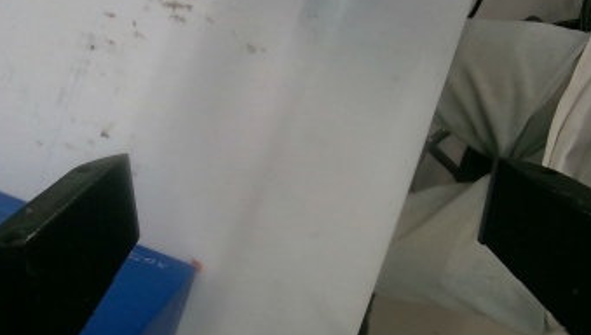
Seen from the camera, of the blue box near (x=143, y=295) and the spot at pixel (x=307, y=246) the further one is the spot at pixel (x=307, y=246).
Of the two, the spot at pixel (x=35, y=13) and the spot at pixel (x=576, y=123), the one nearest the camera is the spot at pixel (x=35, y=13).
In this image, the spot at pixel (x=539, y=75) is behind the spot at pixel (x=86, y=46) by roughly 13.7 centimeters.
